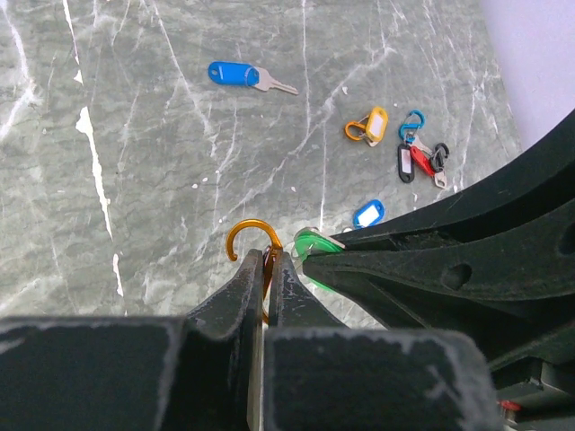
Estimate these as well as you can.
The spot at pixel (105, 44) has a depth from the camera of 10.9 inches.
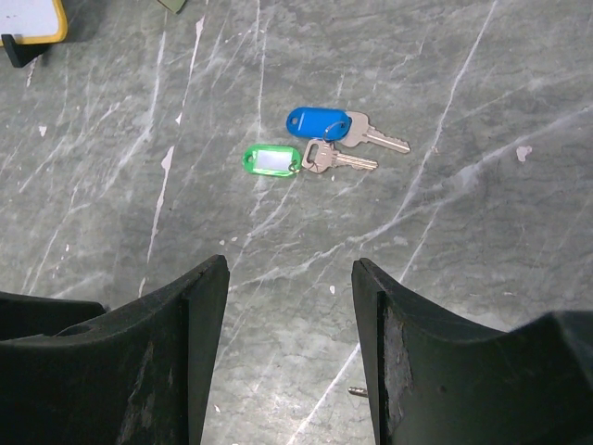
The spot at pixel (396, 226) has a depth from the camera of 9.1 inches.
